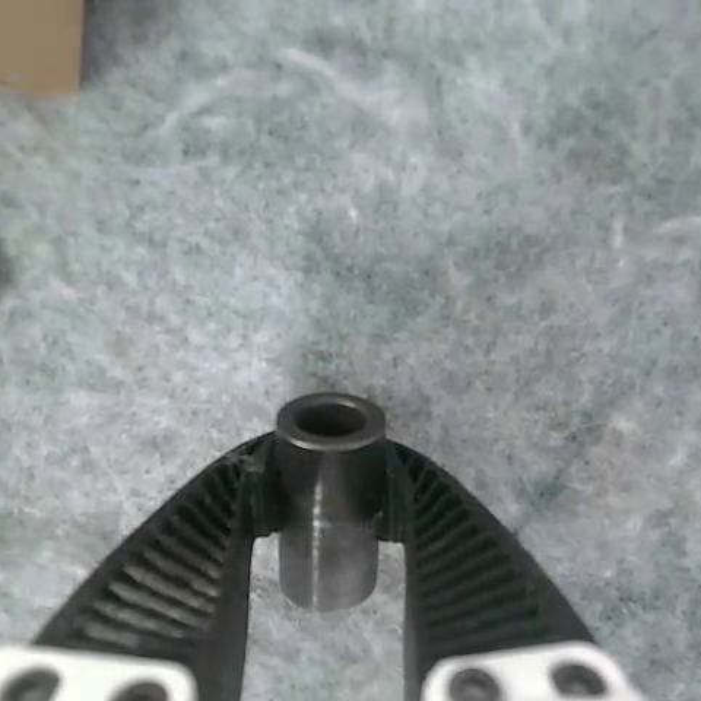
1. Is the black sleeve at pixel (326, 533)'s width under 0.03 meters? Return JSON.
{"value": true}
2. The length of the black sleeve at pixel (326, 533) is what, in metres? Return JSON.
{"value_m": 0.039}
